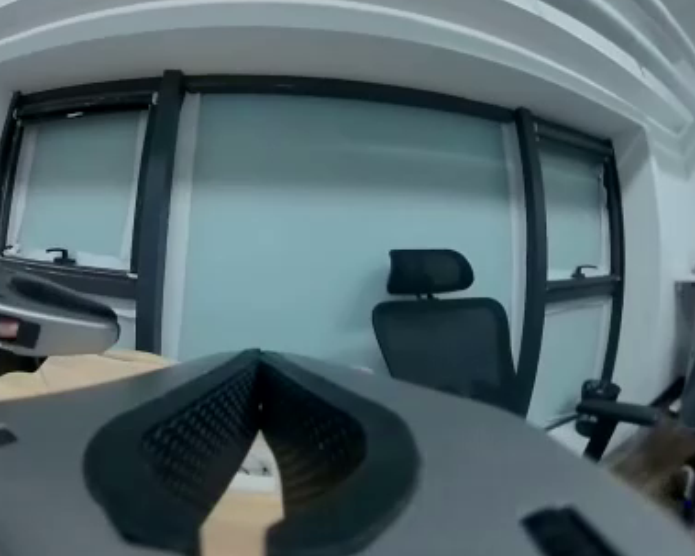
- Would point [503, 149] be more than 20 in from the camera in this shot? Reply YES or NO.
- YES
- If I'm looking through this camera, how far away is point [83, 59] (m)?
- 0.509 m
